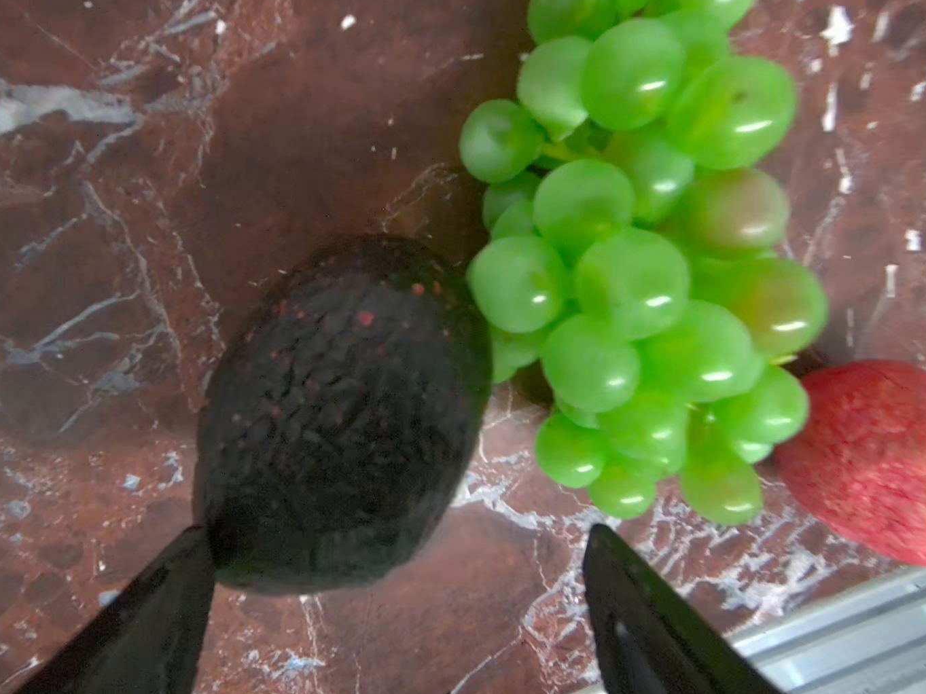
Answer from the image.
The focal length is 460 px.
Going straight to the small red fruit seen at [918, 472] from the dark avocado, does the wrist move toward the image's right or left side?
Right.

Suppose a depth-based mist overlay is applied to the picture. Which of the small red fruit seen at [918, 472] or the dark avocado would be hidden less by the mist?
The dark avocado.

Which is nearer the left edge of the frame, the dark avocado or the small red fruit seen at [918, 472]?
The dark avocado.

